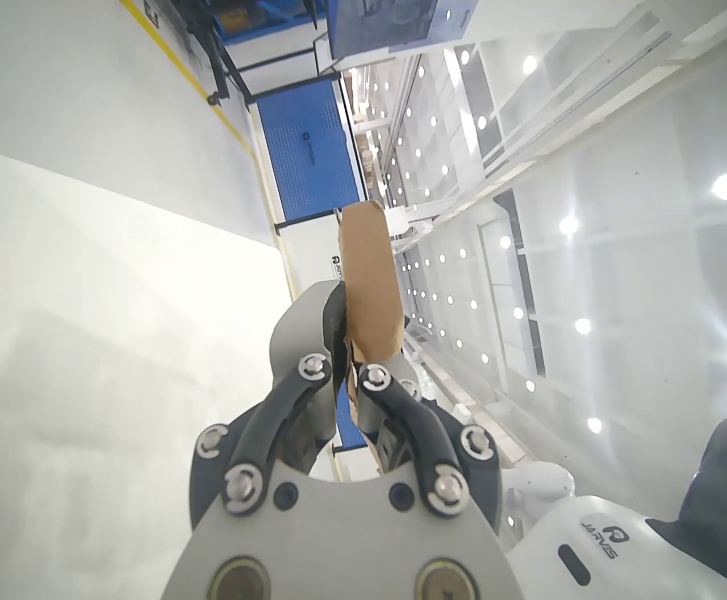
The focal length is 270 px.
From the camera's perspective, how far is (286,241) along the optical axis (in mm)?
3273

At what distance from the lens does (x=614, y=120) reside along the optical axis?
310.7 centimetres

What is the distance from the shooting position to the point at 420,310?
832.0 centimetres

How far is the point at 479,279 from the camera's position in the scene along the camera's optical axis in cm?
623.0

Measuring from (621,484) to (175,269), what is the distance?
6.222 m

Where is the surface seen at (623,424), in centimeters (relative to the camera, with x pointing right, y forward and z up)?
(404.2, 365.5, -173.0)

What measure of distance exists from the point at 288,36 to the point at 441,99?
13.042 ft

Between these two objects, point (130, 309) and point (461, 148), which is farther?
point (461, 148)

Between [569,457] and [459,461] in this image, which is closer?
[459,461]

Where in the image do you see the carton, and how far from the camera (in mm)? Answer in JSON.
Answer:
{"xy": [370, 287], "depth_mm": 126}

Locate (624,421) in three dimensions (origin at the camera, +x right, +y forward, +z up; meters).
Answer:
(4.030, 3.638, -1.689)

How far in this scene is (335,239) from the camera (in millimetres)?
3207

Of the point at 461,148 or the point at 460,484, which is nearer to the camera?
the point at 460,484

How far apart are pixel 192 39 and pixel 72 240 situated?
278.6 cm

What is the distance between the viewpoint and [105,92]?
978 mm

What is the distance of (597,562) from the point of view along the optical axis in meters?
0.337

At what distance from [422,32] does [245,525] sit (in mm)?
3045

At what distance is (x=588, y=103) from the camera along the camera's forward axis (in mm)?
3103
